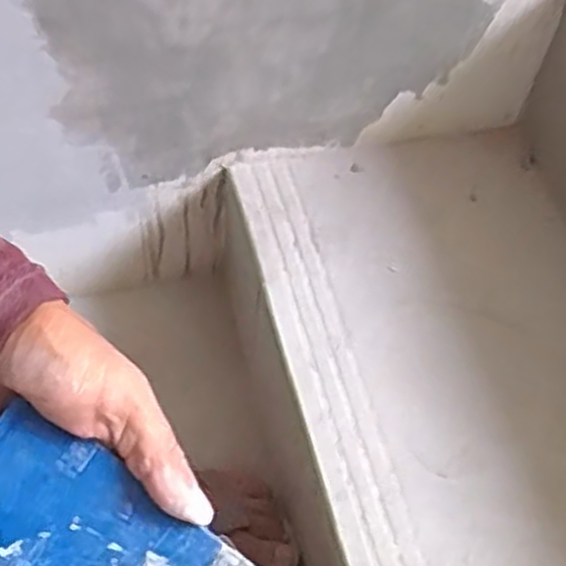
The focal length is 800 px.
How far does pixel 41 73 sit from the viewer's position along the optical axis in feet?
1.946

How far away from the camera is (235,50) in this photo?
2.055ft

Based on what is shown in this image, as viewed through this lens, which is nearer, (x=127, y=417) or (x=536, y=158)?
(x=127, y=417)

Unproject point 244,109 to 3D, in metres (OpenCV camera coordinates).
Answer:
(-0.033, -0.149, 0.684)

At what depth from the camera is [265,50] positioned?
0.637 m

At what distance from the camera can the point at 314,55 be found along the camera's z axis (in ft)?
2.155

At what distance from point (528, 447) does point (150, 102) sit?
401mm

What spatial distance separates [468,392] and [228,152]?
0.975ft

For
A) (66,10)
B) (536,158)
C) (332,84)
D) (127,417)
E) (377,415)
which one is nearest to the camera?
(127,417)

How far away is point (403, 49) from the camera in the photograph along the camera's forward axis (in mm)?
677

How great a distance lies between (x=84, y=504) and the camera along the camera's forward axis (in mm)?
308

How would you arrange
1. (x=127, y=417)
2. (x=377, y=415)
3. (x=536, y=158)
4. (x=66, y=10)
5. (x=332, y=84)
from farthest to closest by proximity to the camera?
(x=536, y=158) > (x=332, y=84) > (x=377, y=415) > (x=66, y=10) > (x=127, y=417)

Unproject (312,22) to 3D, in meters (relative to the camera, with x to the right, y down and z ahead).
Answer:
(0.022, -0.202, 0.626)

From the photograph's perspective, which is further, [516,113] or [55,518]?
[516,113]

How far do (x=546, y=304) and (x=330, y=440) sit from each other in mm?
222

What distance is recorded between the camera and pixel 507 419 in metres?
0.623

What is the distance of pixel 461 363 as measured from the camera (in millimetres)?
648

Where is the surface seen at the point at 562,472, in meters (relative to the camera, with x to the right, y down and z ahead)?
(0.205, 0.140, 0.598)

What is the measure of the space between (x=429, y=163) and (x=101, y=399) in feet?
1.733

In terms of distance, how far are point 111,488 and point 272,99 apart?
448 millimetres

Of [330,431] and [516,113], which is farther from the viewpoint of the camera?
[516,113]

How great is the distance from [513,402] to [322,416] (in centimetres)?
15.0

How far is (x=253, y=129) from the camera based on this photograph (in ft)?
2.323
